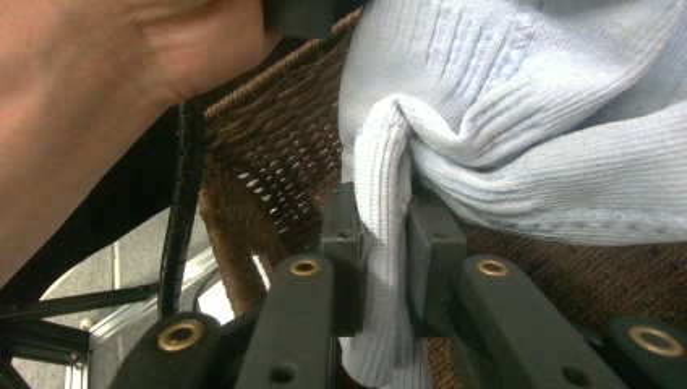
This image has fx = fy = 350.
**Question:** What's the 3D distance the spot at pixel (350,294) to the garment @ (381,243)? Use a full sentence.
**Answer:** The vector from the spot at pixel (350,294) to the garment @ (381,243) has a length of 14 mm.

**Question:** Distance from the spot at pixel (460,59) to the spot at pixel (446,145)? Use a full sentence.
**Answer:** The straight-line distance between the spot at pixel (446,145) and the spot at pixel (460,59) is 22 mm.

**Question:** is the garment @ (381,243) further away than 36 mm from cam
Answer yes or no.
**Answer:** Yes

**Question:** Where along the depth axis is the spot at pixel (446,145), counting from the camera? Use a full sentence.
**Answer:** The image puts the spot at pixel (446,145) at a depth of 90 mm.

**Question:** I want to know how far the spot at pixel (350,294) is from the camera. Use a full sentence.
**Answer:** The camera is separated from the spot at pixel (350,294) by 79 mm.

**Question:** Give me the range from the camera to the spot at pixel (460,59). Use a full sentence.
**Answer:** The spot at pixel (460,59) lies at roughly 89 mm from the camera.

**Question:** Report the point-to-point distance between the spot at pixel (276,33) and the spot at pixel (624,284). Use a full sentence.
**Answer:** The real-world distance between the spot at pixel (276,33) and the spot at pixel (624,284) is approximately 220 mm.

